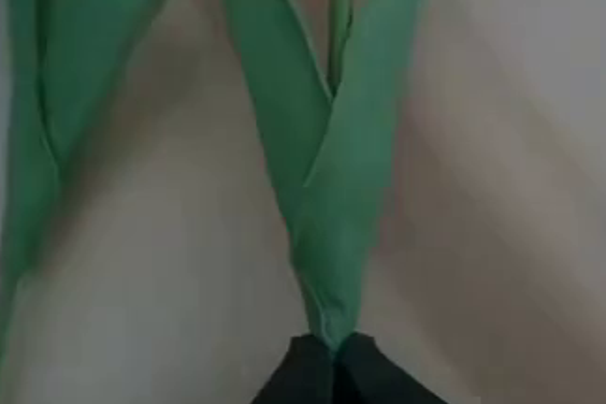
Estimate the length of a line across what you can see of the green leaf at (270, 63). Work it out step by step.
True size ≈ 1.5 cm
Edge pixels: (244, 71), (313, 52)
Apparent size = √((313 - 244)² + (71 - 52)²) = 72 px
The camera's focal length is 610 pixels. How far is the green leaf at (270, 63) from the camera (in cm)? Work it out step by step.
Depth = focal length · true size / apparent size = 610 · 1.5 / 72 = 12.7 cm
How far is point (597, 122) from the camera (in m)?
0.134
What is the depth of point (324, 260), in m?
0.123
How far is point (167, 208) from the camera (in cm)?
12.6
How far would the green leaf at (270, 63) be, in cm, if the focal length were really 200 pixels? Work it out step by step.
Depth = focal length · true size / apparent size = 200 · 1.5 / 72 = 4.2 cm
